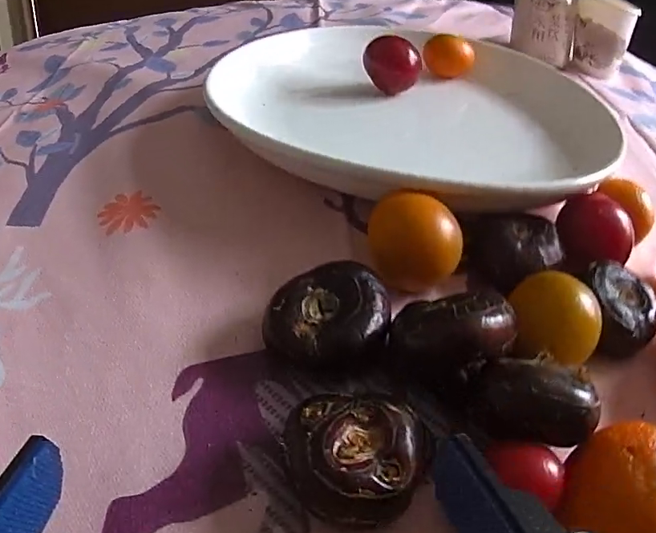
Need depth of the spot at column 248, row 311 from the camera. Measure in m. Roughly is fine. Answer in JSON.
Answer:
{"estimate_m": 0.19}
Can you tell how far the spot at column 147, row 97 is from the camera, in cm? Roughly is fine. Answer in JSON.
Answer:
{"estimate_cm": 33}
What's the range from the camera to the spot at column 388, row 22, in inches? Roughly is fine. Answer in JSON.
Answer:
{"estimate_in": 19}
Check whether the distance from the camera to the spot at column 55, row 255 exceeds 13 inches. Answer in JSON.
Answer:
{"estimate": false}
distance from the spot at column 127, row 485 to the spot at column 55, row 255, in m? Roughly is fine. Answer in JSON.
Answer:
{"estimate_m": 0.12}
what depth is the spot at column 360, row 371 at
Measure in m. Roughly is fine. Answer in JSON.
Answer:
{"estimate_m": 0.17}
